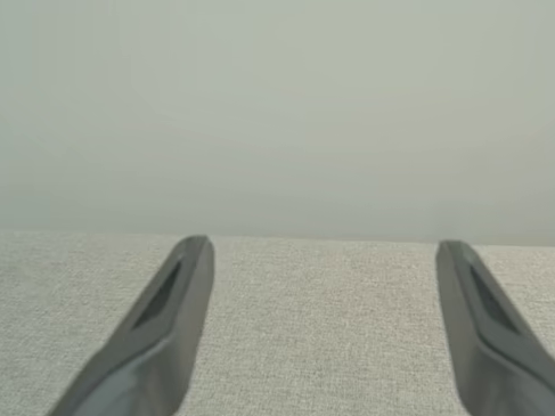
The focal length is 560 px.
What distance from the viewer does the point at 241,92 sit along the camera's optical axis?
2.253ft

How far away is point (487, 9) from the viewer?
0.582 m

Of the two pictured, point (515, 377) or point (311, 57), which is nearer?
point (515, 377)

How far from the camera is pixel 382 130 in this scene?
66.9 cm

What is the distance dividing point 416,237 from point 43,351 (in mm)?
493

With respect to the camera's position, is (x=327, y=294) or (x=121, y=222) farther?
(x=121, y=222)

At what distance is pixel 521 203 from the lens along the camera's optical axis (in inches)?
26.63

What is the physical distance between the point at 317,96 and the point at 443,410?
44.3 centimetres

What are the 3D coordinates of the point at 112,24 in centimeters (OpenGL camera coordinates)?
(-19.8, 22.1, -67.9)

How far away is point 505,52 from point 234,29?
307 millimetres

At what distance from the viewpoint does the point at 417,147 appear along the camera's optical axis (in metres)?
0.672

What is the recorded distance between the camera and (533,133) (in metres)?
0.635

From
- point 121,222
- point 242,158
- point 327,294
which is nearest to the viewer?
point 327,294

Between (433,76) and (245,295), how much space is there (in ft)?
1.198

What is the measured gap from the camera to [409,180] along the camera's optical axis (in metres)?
0.692

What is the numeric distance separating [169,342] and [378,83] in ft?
1.963

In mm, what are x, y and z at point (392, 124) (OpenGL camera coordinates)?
(138, 100, -664)

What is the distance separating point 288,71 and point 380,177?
17.3cm

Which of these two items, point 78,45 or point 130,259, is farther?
point 78,45

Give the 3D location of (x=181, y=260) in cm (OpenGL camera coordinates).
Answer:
(-1.7, -1.0, -10.3)

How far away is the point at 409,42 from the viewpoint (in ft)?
2.017

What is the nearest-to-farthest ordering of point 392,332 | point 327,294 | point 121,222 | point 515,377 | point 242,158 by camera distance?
point 515,377
point 392,332
point 327,294
point 242,158
point 121,222

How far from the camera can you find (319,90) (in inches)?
26.14
